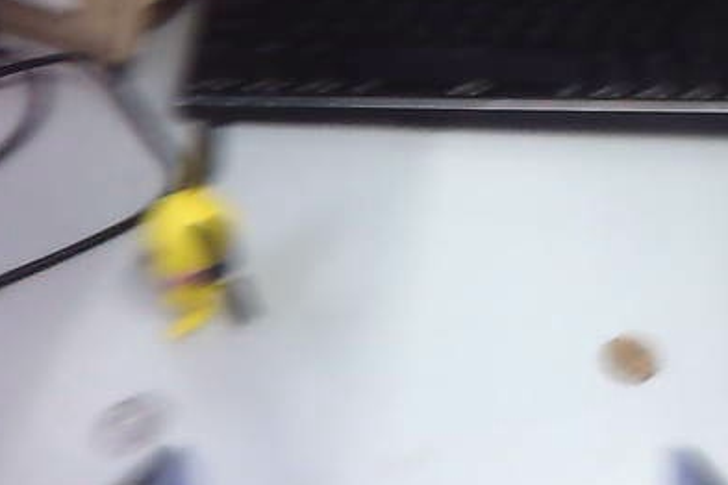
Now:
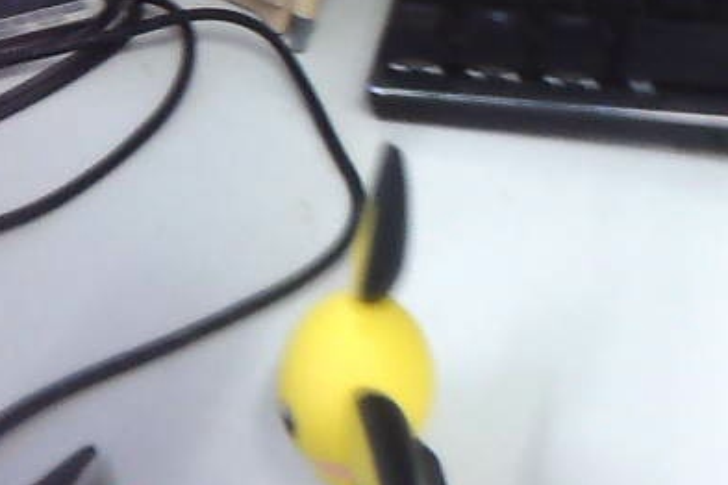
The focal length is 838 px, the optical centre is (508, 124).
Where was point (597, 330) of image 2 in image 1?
[335, 227]
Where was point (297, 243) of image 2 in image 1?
[134, 197]
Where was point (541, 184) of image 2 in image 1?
[300, 153]
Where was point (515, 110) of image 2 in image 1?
[276, 107]
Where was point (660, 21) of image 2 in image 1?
[370, 46]
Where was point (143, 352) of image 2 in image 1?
[37, 261]
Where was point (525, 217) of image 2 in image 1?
[289, 172]
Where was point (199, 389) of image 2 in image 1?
[78, 278]
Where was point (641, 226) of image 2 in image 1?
[365, 171]
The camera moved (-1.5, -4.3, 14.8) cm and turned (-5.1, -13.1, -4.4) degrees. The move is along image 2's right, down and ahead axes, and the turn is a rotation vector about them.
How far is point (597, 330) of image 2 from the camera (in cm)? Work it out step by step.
Same point in image 1: (335, 227)
Lens distortion: small
With the camera's turn undone = (335, 227) rotated by (5.1, 13.1, 4.4) degrees = (525, 144)
Shift in y = 144 - 330 = -186 px
Pixels from centre = 144 - 124 = 20 px
Depth = (focal length · move down - pixels from centre · move ahead) / shift = (838 · (-4.3) - 20 · 14.8) / (-186) = (-3603.4 - 296) / (-186) = -3899.4 / (-186) = 21.0 cm
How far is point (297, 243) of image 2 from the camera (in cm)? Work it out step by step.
Same point in image 1: (134, 197)
Lens distortion: small
With the camera's turn undone = (134, 197) rotated by (5.1, 13.1, 4.4) degrees = (345, 100)
Shift in y = 100 - 243 = -143 px
Pixels from centre = 100 - 124 = -24 px
Depth = (focal length · move down - pixels from centre · move ahead) / shift = (838 · (-4.3) - (-24) · 14.8) / (-143) = (-3603.4 - (-355.2)) / (-143) = -3248.2 / (-143) = 22.7 cm
